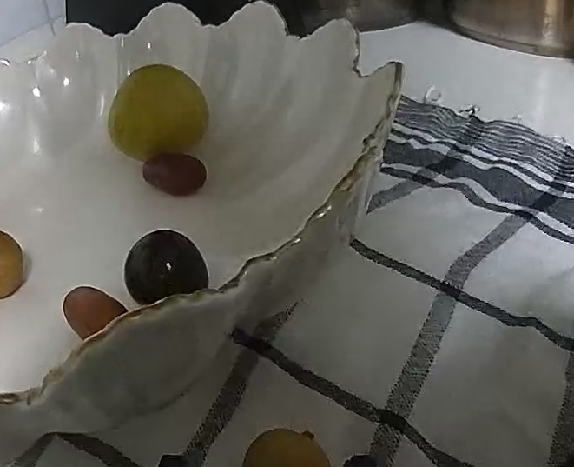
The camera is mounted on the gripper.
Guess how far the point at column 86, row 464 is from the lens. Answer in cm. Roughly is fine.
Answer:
14 centimeters
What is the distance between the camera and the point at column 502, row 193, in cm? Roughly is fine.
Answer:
23 centimeters
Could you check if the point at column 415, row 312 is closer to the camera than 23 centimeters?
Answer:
Yes
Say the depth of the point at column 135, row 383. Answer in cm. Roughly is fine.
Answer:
11 centimeters
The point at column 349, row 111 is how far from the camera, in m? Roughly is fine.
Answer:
0.19 meters
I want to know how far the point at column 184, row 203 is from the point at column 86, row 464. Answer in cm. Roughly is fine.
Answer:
12 centimeters
